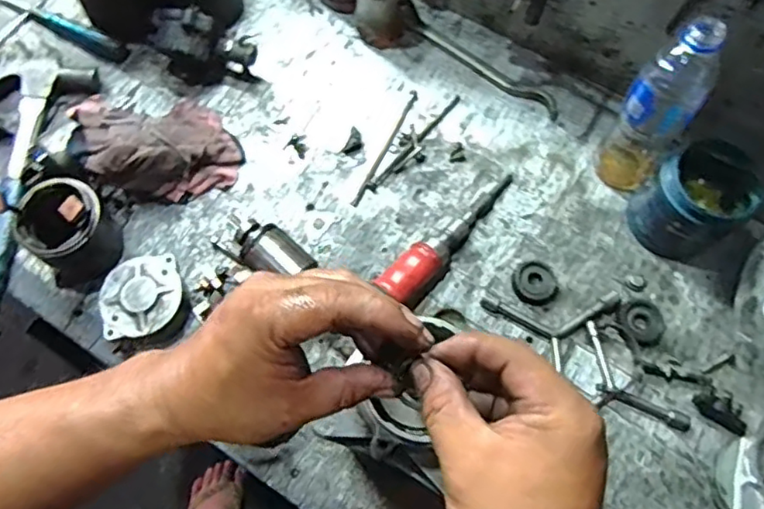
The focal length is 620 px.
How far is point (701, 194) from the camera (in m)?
0.587
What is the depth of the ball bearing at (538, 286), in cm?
64.4
